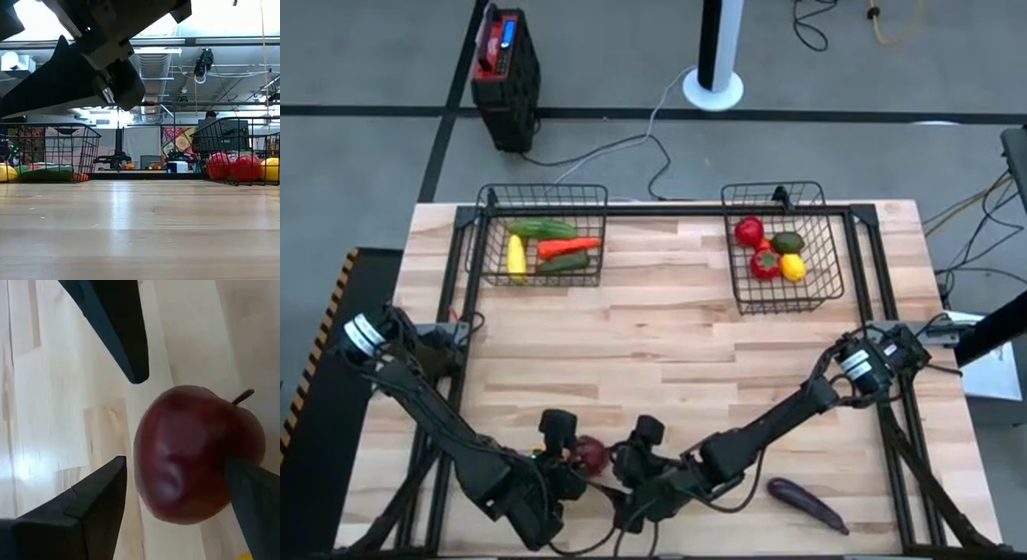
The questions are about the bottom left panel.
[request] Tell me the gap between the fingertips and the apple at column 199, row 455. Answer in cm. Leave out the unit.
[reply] 1.1
